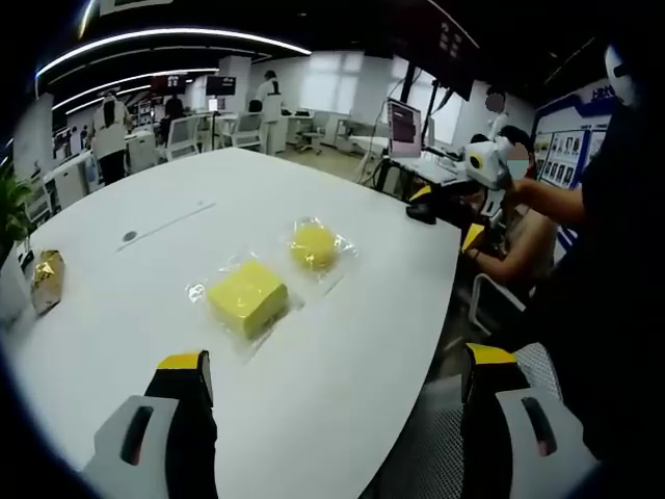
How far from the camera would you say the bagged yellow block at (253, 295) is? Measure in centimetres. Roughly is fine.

25 centimetres, roughly.

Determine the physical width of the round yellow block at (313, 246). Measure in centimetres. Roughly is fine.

Looks like 7 centimetres.

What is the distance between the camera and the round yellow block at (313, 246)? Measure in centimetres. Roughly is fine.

Looks like 36 centimetres.

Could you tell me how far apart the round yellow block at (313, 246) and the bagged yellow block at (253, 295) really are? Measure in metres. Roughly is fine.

About 0.14 metres apart.

